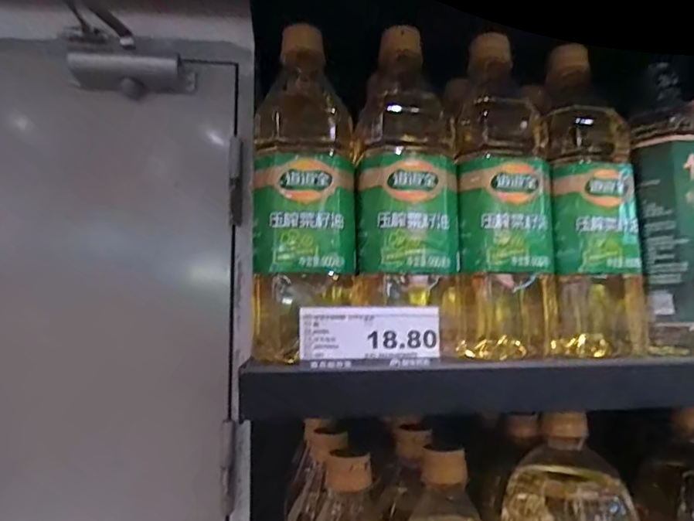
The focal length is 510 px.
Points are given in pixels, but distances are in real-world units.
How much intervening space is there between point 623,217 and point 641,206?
0.035 metres

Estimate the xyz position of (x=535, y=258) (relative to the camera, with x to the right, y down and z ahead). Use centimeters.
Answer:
(13.5, -0.1, 36.3)

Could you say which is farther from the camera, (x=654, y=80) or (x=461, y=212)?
(x=654, y=80)

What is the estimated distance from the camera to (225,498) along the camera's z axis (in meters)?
0.680

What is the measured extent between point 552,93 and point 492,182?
0.456ft

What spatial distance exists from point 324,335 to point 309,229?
7.5 cm

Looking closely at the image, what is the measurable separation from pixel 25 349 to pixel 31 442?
20.5 cm

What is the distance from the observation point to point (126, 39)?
0.696 meters

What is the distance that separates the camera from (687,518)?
1.279 feet

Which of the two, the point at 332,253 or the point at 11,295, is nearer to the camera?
the point at 332,253

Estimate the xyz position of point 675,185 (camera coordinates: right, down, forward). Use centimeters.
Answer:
(25.1, -5.8, 38.8)

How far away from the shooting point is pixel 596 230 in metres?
0.376

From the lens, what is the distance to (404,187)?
35.5cm

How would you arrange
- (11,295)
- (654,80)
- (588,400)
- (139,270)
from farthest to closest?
(11,295) → (139,270) → (654,80) → (588,400)

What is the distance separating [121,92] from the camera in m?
0.698

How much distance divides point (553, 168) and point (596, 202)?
0.132 ft

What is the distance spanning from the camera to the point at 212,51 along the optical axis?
72.1cm

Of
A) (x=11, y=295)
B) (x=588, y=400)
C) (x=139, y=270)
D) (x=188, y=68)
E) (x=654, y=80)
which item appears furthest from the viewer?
(x=11, y=295)

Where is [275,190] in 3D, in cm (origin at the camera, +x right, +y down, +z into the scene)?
(-5.0, -4.8, 35.1)

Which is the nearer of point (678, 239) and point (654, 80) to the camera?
point (678, 239)

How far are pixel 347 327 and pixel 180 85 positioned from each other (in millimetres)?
525

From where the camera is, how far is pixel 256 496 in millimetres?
609

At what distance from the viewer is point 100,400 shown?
1182 millimetres
